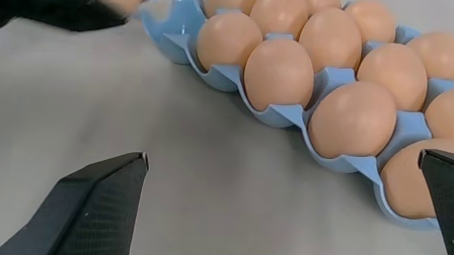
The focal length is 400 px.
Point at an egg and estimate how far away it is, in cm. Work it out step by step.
Location: (351, 122)
Edge pixels: (309, 121), (395, 118)
Size in the image = sqrt((395 - 309)^2 + (121 - 118)^2) = 86 px
True size: about 4.5 cm
Distance from the camera = focal length * true size / size in the image = 400 * 4.5 / 86 = 20.9 cm
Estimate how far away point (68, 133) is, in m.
0.233
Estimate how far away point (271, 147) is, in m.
0.245
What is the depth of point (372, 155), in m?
0.202
